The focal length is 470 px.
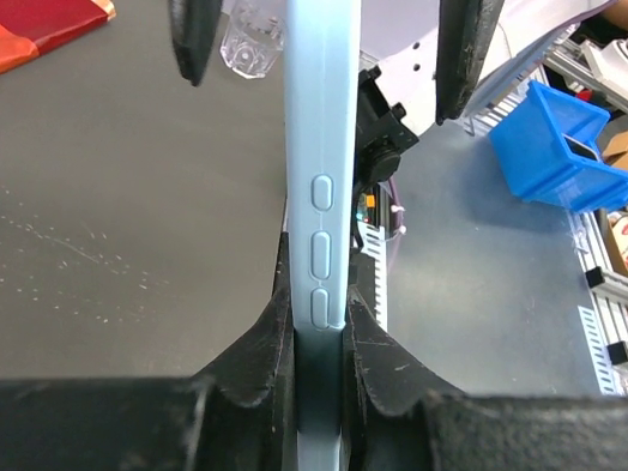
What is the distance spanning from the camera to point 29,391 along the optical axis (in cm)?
3.4

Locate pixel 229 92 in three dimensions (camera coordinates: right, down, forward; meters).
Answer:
(-0.101, -0.170, 0.560)

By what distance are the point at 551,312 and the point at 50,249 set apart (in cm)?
60.8

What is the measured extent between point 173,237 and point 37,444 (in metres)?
0.413

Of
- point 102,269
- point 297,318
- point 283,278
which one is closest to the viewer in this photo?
point 297,318

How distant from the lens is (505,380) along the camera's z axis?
20.99 inches

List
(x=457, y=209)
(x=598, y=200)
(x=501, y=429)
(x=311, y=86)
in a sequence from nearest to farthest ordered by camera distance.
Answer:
(x=501, y=429), (x=311, y=86), (x=457, y=209), (x=598, y=200)

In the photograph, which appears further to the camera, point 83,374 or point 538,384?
point 538,384

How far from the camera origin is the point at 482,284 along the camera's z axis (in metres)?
0.599

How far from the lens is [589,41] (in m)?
1.203

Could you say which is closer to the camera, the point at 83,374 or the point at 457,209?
the point at 83,374

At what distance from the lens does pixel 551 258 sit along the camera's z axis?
0.708 meters

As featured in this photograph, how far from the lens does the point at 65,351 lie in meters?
0.340

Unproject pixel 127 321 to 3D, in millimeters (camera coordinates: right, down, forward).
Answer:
(-149, 69, 373)

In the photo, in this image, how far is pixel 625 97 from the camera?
1.195m

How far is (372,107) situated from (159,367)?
288mm

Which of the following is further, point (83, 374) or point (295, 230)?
point (83, 374)

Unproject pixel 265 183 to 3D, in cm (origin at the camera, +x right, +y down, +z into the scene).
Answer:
(-5.3, -5.6, 51.5)

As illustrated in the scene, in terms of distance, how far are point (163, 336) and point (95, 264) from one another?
0.267 feet

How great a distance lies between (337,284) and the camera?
0.305 ft

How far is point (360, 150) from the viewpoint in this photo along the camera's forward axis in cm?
43.6

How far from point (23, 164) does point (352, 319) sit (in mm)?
390

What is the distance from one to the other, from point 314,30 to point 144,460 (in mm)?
61
